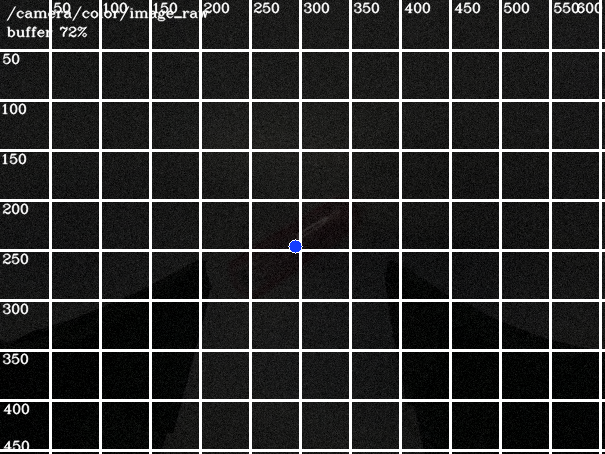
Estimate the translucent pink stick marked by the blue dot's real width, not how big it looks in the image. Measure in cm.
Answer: I'd put it at 2.4 centimetres.
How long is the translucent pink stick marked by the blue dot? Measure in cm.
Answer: It comes to about 8.7 centimetres.
